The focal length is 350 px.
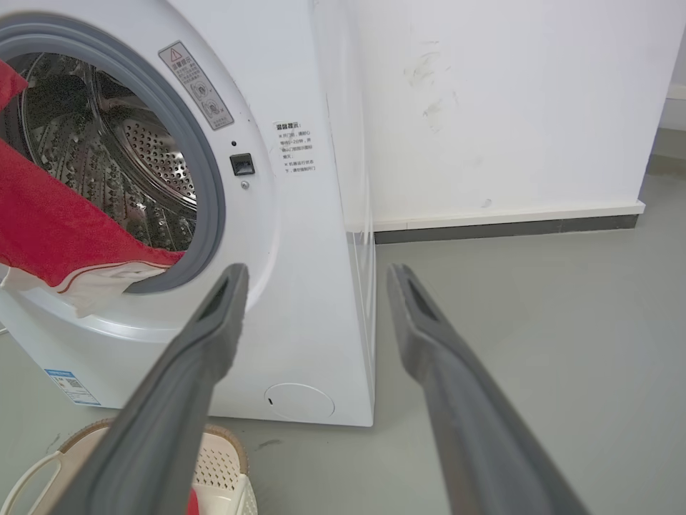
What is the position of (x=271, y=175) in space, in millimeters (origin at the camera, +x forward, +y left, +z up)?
(357, 75, 85)

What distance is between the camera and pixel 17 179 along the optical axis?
0.287 metres

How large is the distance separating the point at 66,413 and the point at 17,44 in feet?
2.396

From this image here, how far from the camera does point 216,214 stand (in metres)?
0.394

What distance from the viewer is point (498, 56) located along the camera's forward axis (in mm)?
785

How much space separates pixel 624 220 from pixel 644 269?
178 millimetres

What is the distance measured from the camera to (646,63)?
0.766 metres

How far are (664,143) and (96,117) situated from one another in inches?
66.99

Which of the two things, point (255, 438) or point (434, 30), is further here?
point (434, 30)

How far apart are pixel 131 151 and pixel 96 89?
147 mm

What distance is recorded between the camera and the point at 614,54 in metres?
0.762

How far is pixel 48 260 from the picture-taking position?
0.342 m

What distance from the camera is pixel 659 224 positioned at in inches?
38.03

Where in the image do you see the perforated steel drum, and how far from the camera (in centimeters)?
(141,164), 80.1 centimeters

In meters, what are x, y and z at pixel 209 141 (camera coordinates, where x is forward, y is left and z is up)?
(0.347, 0.137, 0.120)

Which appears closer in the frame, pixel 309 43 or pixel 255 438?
pixel 309 43

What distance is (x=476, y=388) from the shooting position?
7.2cm

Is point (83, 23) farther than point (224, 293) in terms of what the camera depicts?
Yes
